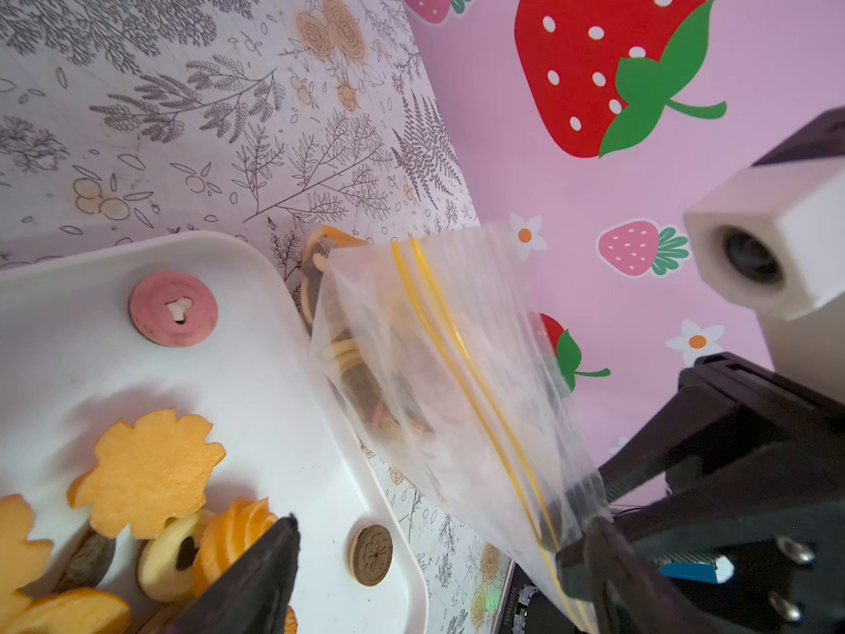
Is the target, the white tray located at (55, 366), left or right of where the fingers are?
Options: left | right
left
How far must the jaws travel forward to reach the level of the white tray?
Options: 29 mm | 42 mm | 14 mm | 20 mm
42 mm
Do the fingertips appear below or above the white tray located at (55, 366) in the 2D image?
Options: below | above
below
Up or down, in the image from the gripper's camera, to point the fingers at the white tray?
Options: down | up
up
